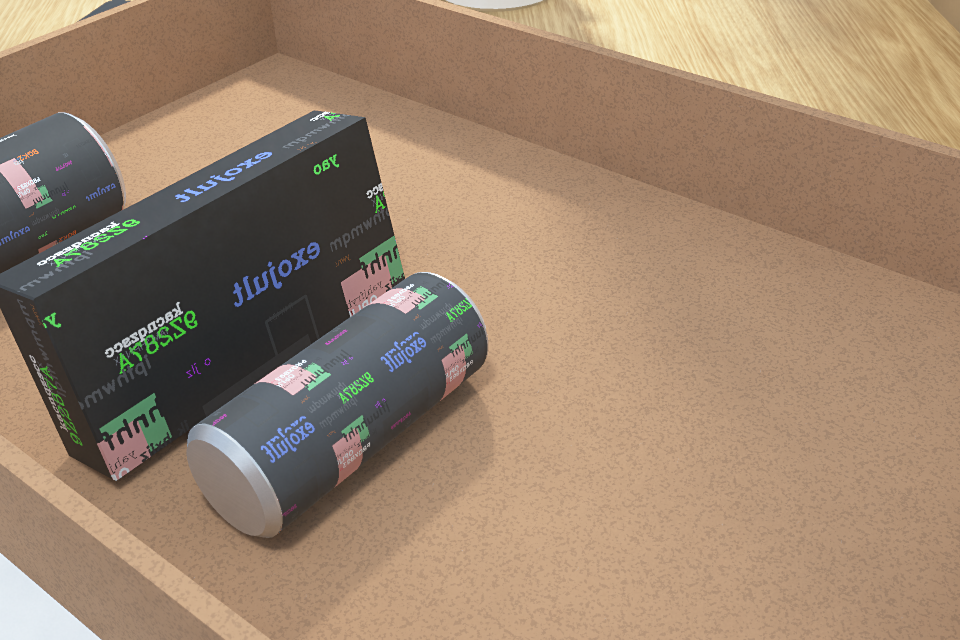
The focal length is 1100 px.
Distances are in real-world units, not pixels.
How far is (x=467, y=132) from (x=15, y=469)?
401mm

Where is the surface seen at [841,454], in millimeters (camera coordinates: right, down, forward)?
(153, 57, 469)

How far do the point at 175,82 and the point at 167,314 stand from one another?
33.7 cm

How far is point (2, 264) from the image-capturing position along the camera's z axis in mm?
562

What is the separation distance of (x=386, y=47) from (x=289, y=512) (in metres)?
0.404

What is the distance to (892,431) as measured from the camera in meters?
0.479

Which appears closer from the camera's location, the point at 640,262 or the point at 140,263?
the point at 140,263

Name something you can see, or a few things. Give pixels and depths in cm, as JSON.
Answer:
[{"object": "can", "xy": [336, 404], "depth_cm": 43.4}]

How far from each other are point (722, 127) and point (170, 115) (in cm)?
36.7

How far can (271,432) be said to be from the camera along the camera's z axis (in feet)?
1.369

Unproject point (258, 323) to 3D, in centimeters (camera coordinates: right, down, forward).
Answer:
(-10.0, 0.2, 50.0)

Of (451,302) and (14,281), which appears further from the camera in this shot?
(451,302)

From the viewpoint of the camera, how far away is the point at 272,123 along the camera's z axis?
72.4cm

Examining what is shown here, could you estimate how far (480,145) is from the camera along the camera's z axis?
692mm

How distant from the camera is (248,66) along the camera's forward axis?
795 mm

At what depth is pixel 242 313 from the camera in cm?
49.2

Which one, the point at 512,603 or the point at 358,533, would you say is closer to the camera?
the point at 512,603

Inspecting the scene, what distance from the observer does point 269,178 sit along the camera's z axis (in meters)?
0.487
